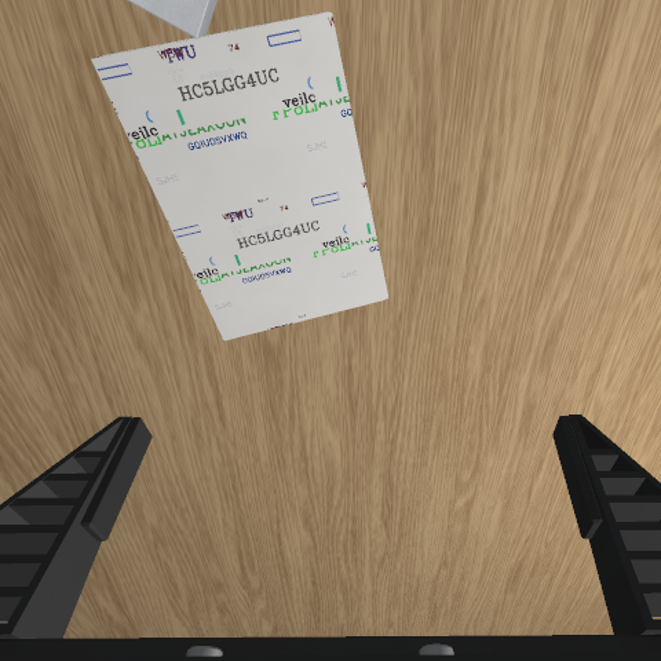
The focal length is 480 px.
Side of the book with respect to the end effector: left or right? Reply in plain English.
Easy: left.
Is pixel (x=349, y=373) located at the right of the gripper, in this picture?
No
Tell me which is closer to the gripper: pixel (x=69, y=441) or pixel (x=244, y=344). Reply in plain English.
Pixel (x=244, y=344) is nearest.
Ignoring left-right and up-down, how far ahead of the fingers along the gripper's axis is the book in cm? Reply in plain English.
The book is 20.6cm ahead.
